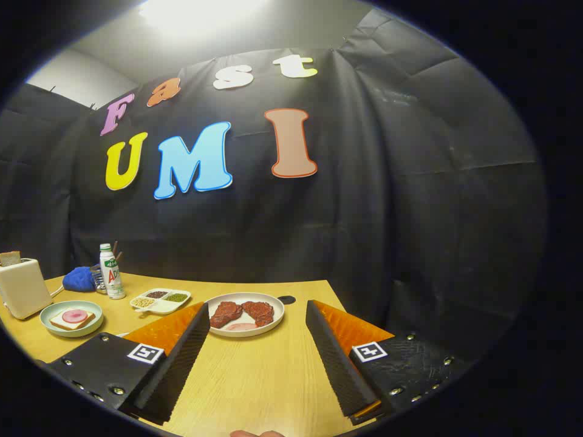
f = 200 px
Query: Report the depth value at point (137, 208). I need it in centimeters.
Result: Point (137, 208) sits about 65.4 cm away.
Query: Report the depth value at point (109, 177). I need it in centimeters.
Result: Point (109, 177) sits about 67.0 cm away.
Query: Report the depth value at point (201, 126). I need it in centimeters.
Result: Point (201, 126) sits about 65.8 cm away.
Query: Report the depth value at point (179, 255). I need it in centimeters.
Result: Point (179, 255) sits about 64.5 cm away.
